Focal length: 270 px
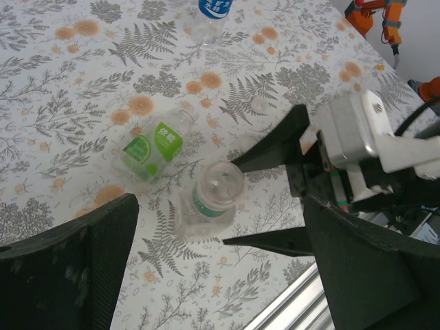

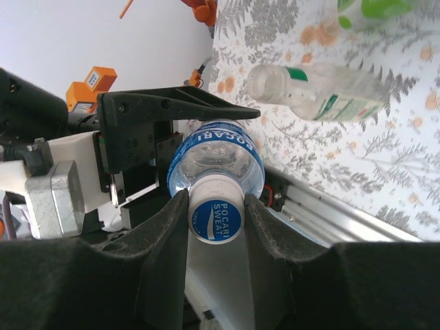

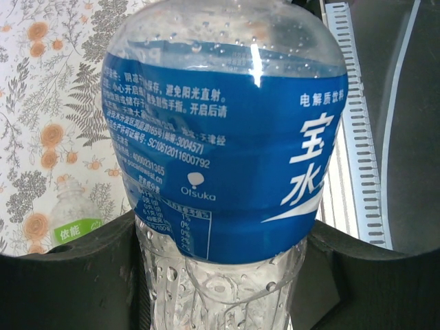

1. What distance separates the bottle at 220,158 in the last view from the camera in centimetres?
6.5 cm
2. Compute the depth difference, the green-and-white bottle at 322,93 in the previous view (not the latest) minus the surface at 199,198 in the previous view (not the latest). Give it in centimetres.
16.7 cm
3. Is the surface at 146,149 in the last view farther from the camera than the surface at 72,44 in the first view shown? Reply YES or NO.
NO
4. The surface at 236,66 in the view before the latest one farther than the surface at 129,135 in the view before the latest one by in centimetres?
42.9 cm
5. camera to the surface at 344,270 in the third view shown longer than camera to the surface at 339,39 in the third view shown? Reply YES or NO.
NO
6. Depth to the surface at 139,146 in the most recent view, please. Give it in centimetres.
6.7 cm
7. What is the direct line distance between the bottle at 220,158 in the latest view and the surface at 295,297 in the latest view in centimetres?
6.6 cm
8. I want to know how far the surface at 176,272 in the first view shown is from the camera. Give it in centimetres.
37.8 cm
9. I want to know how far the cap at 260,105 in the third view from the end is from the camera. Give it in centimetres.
53.2 cm
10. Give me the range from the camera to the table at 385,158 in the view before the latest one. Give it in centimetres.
36.7 cm
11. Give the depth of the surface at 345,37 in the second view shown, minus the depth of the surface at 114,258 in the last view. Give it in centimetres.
32.8 cm
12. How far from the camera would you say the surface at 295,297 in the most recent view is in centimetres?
9.8 cm
